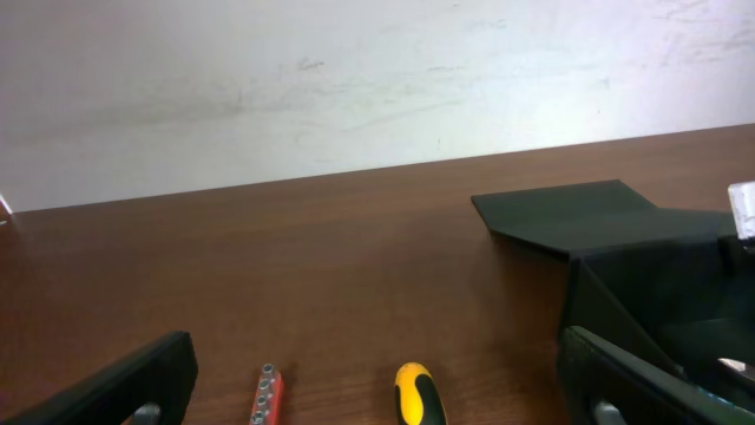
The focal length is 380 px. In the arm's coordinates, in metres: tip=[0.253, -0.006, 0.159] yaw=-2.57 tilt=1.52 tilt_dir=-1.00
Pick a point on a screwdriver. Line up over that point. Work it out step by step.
Screwdriver: at (415, 376)
Going straight down, the gripper lands: below the image
Error right in the image ~ 0.012 m
Error up in the image ~ 0.102 m
Image right, in the arm's axes = (cos(yaw), sin(yaw)) = (cos(-2.57), sin(-2.57)) = (-0.841, -0.541)
Image up, in the arm's axes = (-sin(yaw), cos(yaw)) = (0.541, -0.841)
Move = error right * image right + error up * image up = 0.012 * (-0.841, -0.541) + 0.102 * (0.541, -0.841) = (0.045, -0.092) m
Target = tip + move = (0.253, -0.006) + (0.045, -0.092) = (0.298, -0.098) m
Distance to move = sqrt(0.045**2 + (-0.092)**2) = 0.102 m
Lined up to begin with (within 0.02 m)? 0.102 >= 0.02, so no
